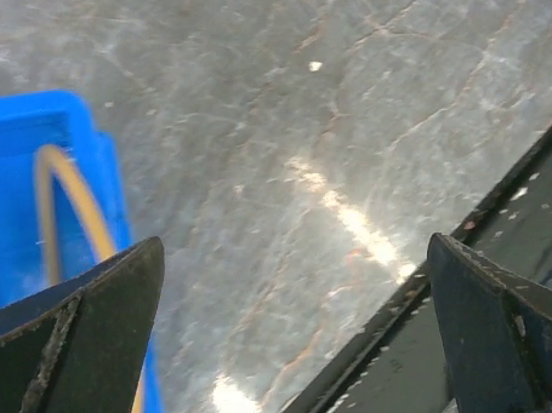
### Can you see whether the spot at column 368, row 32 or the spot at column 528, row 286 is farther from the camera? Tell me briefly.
Probably the spot at column 368, row 32.

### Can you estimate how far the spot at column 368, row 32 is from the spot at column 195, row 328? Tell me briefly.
Looks like 9.1 in.

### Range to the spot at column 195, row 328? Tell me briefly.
About 12.0 in.

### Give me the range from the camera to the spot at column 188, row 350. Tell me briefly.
Around 11.9 in.

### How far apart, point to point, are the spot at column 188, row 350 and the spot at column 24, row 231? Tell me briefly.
Around 4.8 in, point to point.

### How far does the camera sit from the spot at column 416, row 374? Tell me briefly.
I'd say 12.6 in.

